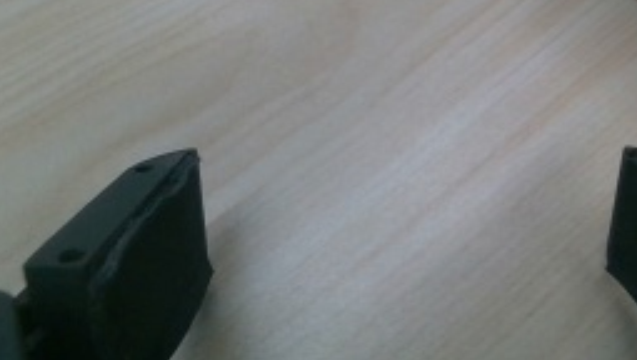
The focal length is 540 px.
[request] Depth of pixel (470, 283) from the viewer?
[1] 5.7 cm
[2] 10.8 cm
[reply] 2
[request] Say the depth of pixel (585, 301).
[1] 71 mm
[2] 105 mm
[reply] 2
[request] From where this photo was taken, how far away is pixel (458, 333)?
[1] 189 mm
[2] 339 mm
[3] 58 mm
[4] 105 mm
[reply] 4
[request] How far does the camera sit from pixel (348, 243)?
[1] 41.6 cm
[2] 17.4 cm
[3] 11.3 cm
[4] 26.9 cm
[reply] 3
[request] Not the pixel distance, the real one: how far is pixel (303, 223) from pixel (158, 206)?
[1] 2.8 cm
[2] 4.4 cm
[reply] 2
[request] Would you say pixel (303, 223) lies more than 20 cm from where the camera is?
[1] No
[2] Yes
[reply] 1
